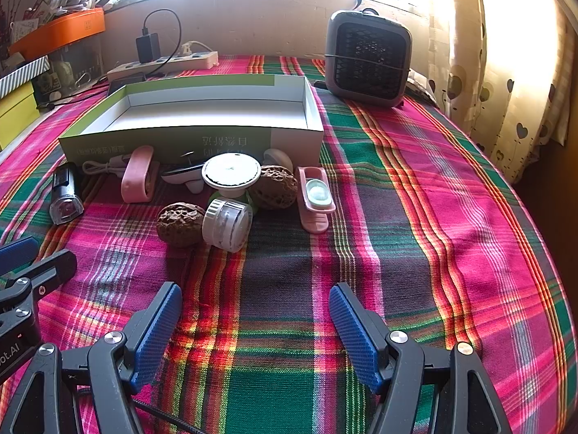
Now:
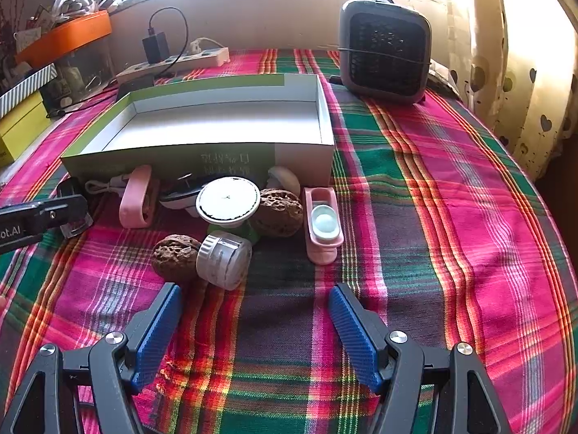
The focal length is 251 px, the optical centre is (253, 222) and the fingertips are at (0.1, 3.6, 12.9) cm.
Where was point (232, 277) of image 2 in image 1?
[236, 238]
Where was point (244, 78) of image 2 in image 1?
[236, 77]
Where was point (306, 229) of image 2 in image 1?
[301, 200]
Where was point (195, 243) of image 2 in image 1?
[199, 208]
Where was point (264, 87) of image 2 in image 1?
[255, 87]
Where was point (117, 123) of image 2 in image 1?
[113, 112]
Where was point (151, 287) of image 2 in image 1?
[153, 254]
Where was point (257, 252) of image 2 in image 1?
[256, 222]
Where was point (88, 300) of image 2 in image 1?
[85, 271]
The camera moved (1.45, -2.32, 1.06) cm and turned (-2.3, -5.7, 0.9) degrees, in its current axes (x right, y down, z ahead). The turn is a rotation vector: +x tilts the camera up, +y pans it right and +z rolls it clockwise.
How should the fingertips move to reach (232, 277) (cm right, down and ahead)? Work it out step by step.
Same point in image 1: (236, 238)
Lens distortion: small
Without the rotation = (236, 238) rotated by (2.3, 5.7, -0.9) degrees = (261, 228)
Shift in y = 228 − 277 = -49 px
Pixels from centre = 228 − 222 = 6 px
Depth = (focal length × move down − pixels from centre × move ahead) ÷ shift = (251 × (-2.32) − 6 × 1.06) ÷ (-49) = (-582.32 − 6.36) ÷ (-49) = -588.68 ÷ (-49) = 12.0 cm
Right of the camera = (x − centre x) × depth ÷ focal length = (232 − 253) × 12.0 ÷ 251 = -1.0 cm
Down from the camera = (y − centre y) × depth ÷ focal length = (277 − 222) × 12.0 ÷ 251 = 2.6 cm
From the fingertips = (right, down, depth) − fingertips = (-1.0, 2.6, 12.0) − (0.1, 3.6, 12.9) = (-1.1, -1.0, -0.9) cm
Would the fingertips close on that exact spot? maybe
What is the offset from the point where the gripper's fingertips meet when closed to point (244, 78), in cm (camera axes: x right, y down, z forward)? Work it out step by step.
Same point in image 1: (236, 77)
Lens distortion: too large to triangulate
Depth ≈ 24.8 cm
Right of the camera ≈ -1.0 cm
Down from the camera ≈ -16.0 cm
From the fingertips = (right, down, depth) − fingertips = (-1.0, -16.0, 24.8) − (0.1, 3.6, 12.9) = (-1.1, -19.6, 11.9) cm
Would the fingertips close on that exact spot? no
